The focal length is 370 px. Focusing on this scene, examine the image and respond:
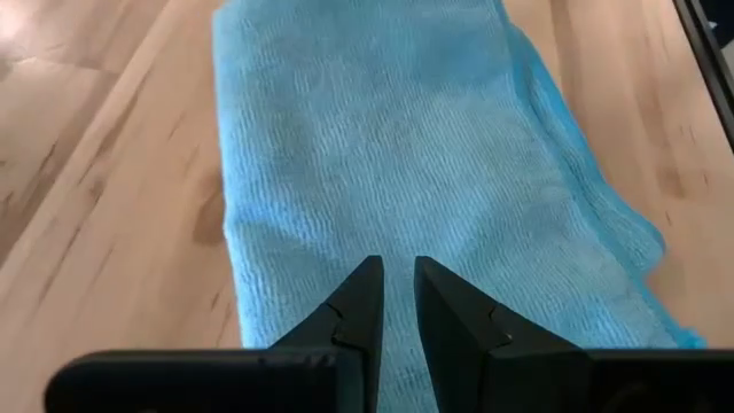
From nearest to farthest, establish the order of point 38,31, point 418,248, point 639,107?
point 418,248 < point 38,31 < point 639,107

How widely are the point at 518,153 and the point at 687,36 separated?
0.188 metres

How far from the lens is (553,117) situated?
195mm

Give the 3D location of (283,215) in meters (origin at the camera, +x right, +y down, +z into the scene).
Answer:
(-0.035, 0.002, 0.152)

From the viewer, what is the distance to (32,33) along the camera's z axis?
0.177 metres

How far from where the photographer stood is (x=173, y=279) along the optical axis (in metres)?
0.136

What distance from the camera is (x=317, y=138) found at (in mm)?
172

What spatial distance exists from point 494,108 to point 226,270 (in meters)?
0.148

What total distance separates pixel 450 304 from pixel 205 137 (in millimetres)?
137

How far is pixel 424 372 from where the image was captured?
5.08 inches

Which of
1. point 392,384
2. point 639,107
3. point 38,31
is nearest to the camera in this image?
point 392,384

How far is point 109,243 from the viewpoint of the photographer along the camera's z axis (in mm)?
138

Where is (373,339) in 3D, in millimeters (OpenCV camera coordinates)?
(1, 22, 65)

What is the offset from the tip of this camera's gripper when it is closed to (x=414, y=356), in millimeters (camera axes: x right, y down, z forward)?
(6, 33, 21)

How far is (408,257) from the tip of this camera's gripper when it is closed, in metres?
0.041

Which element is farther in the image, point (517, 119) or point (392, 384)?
point (517, 119)

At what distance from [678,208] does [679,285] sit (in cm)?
4.3

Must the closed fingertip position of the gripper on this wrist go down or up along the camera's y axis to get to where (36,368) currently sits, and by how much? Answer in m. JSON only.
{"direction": "down", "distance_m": 0.032}

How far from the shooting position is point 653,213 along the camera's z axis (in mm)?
180

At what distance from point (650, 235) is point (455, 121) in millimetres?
103

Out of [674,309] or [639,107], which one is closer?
[674,309]

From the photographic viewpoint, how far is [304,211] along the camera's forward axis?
15.4 cm

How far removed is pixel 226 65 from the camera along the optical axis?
176 millimetres

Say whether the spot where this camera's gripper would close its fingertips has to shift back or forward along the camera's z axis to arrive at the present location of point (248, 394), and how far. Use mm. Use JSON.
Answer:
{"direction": "back", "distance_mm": 74}

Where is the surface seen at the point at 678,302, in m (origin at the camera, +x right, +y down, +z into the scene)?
(0.134, 0.040, 0.160)

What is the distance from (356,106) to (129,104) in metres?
0.104
